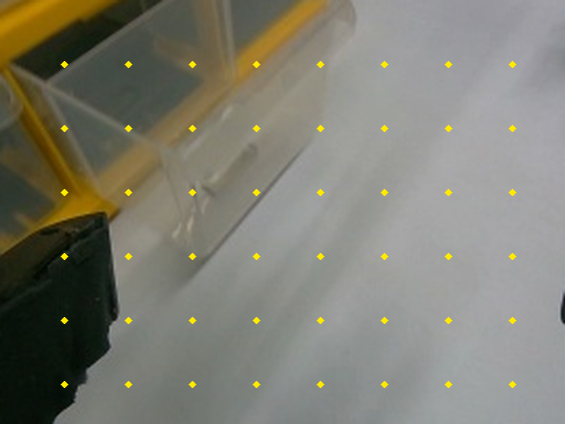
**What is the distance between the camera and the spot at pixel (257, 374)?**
213 millimetres

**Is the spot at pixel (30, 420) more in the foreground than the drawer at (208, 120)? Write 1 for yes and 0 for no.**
1

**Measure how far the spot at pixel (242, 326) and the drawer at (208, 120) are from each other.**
111 millimetres

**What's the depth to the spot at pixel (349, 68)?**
341 millimetres

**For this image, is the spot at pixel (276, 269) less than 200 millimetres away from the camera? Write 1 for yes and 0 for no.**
0

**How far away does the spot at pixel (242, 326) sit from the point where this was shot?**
227 millimetres

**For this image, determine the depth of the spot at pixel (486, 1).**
391 millimetres

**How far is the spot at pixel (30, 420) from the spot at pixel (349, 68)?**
321 millimetres

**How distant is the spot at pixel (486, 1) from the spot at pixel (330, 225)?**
276 millimetres

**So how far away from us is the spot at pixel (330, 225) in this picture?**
261 millimetres

